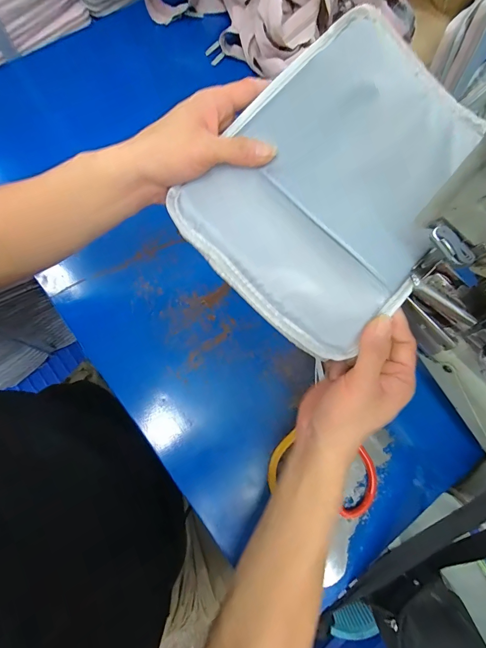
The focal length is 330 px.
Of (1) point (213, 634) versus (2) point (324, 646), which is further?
(2) point (324, 646)

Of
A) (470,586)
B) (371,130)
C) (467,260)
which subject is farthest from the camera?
(470,586)

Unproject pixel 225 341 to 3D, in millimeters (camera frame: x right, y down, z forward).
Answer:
(-23, 24, 439)

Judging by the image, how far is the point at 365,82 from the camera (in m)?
0.314

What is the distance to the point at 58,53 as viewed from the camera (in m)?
0.588

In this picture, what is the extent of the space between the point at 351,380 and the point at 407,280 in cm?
10.6

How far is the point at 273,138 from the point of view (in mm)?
299

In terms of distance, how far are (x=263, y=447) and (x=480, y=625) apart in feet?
1.128

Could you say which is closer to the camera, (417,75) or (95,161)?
(95,161)

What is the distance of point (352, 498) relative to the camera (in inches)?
14.87

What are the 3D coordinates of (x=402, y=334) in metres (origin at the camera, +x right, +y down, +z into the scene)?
(0.146, 0.010, 0.293)

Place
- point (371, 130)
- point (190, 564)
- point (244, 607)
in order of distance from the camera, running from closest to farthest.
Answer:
point (244, 607) → point (371, 130) → point (190, 564)

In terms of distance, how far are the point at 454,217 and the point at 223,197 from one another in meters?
0.186

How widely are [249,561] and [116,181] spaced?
1.177 ft

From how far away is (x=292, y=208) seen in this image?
1.001 feet

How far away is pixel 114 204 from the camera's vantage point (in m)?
0.313

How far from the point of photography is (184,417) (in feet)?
1.405

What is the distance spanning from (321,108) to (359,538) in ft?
1.492

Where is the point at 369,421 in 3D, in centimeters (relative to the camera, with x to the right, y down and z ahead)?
(10.5, 8.2, 26.6)

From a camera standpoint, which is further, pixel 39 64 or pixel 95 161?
pixel 39 64

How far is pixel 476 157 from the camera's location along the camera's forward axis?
0.572ft

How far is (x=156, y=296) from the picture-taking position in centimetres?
44.8

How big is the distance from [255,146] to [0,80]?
1.810 feet
